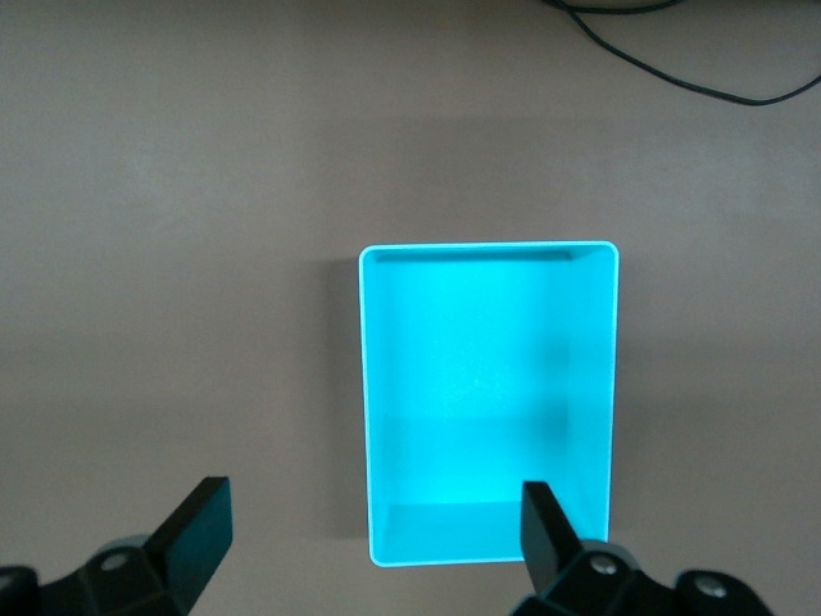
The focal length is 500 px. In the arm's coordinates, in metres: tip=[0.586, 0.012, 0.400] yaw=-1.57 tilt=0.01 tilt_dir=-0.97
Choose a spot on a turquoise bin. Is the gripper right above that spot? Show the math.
Turquoise bin: at (489, 339)
Going straight down, the gripper lands at: (396, 325)
Error right in the image ≈ 0.104 m
Error up in the image ≈ -0.018 m
Image right, in the arm's axes = (cos(yaw), sin(yaw)) = (cos(-1.57), sin(-1.57)) = (0.001, -1.000)
Image up, in the arm's axes = (-sin(yaw), cos(yaw)) = (1.000, 0.001)
Move = error right × image right + error up × image up = 0.104 × (0.001, -1.000) + (-0.018) × (1.000, 0.001) = (-0.018, -0.104) m
Goal = tip + move = (0.586, 0.012) + (-0.018, -0.104) = (0.568, -0.092) m
Distance to move = √((-0.018)² + (-0.104)²) = 0.106 m
Lined up (within 0.02 m)? 0.106 ≥ 0.02, so no
